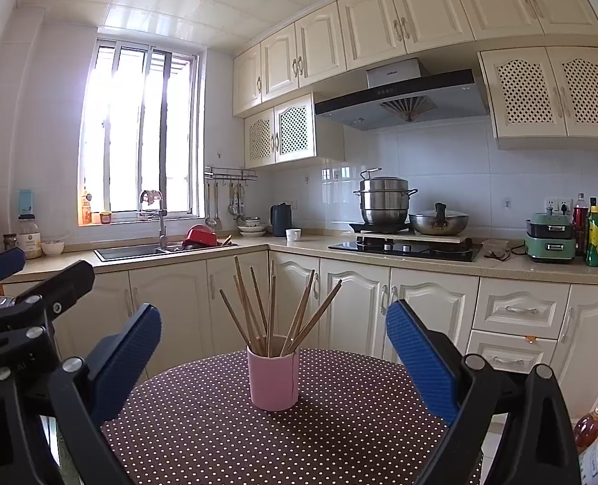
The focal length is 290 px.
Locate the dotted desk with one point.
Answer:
(272, 459)

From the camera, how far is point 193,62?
6.301ft

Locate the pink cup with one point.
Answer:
(273, 377)

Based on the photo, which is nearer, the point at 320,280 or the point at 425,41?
the point at 425,41

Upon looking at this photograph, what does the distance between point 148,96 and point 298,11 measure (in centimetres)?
125.1

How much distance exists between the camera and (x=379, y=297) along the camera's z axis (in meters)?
1.26

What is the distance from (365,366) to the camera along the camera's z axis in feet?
1.75

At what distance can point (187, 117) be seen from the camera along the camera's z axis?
6.513 ft

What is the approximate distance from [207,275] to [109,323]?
1.920ft

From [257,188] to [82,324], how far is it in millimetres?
1748

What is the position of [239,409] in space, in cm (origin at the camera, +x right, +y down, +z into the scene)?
(-9.2, 28.1, 41.0)

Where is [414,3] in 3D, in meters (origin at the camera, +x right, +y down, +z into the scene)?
(0.631, -1.189, 0.981)

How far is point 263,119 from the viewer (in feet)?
6.77

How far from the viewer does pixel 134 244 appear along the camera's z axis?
5.394ft

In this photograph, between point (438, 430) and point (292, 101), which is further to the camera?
point (292, 101)

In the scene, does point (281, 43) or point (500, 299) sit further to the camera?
point (281, 43)

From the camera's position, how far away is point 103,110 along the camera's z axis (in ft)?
4.76

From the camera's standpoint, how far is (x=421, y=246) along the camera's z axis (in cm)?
125.5

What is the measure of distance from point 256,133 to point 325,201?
2.535 feet
